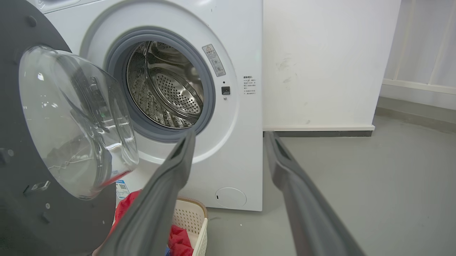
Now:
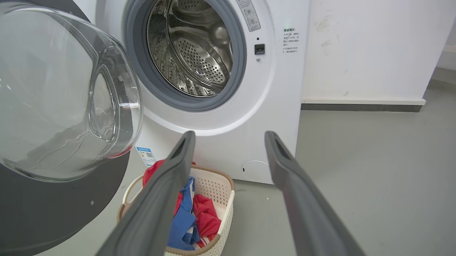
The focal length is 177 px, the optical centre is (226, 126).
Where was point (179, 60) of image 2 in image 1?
[156, 93]
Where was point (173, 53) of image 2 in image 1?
[151, 87]
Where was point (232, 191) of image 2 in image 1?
[205, 219]
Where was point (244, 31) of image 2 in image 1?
[213, 75]
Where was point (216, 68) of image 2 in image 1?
[192, 100]
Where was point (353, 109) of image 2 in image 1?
[316, 135]
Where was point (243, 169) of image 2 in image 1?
[217, 196]
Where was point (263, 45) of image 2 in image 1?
[228, 87]
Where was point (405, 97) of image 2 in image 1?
[357, 124]
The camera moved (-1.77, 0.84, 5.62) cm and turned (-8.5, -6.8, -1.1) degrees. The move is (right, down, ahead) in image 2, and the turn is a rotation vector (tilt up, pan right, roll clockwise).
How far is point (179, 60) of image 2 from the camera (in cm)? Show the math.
Same point in image 1: (156, 93)
Lens distortion: small
Corrected for the turn = (156, 93) rotated by (8.5, 6.8, 1.1) degrees = (178, 66)
Disparity in y = 66 - 60 = 6 px, too small to triangulate
Estimated depth ~ 85.7 cm
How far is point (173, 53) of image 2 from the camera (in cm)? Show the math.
Same point in image 1: (151, 87)
Lens distortion: small
Corrected for the turn = (151, 87) rotated by (8.5, 6.8, 1.1) degrees = (173, 59)
Disparity in y = 59 - 53 = 6 px, too small to triangulate
Estimated depth ~ 83.9 cm
